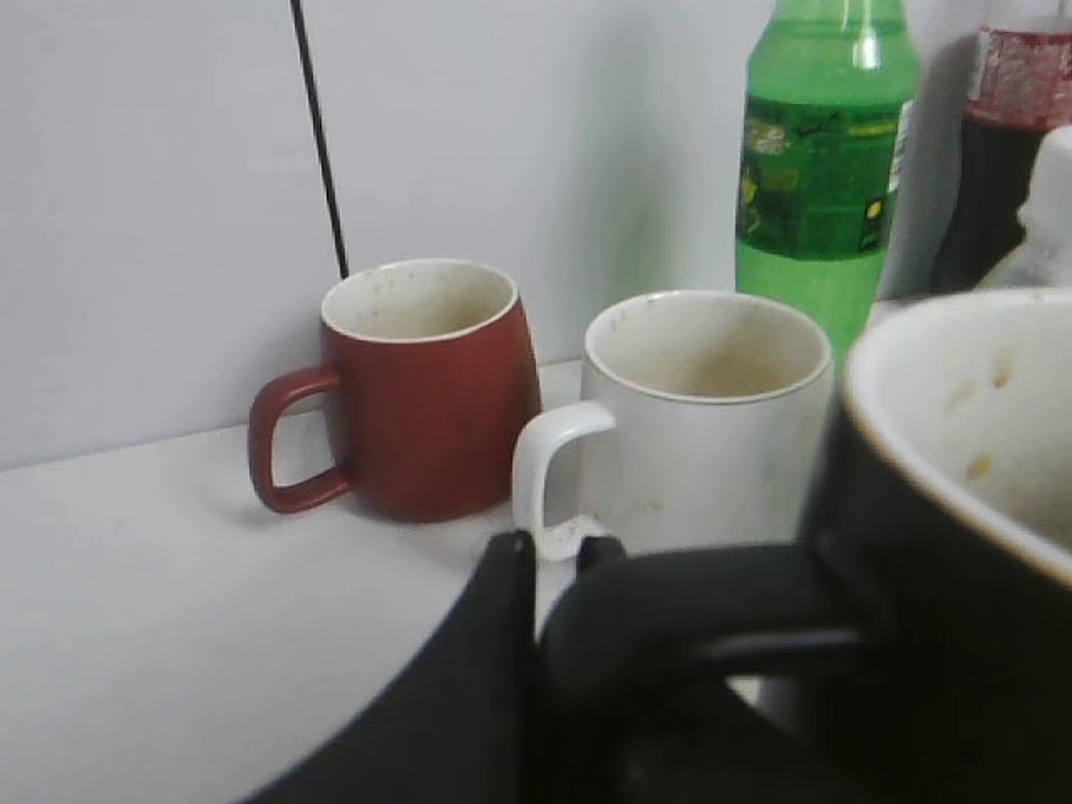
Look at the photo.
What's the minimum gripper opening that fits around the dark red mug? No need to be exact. 11 centimeters
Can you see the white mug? yes
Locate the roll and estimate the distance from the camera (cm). I can't find the roll in this picture.
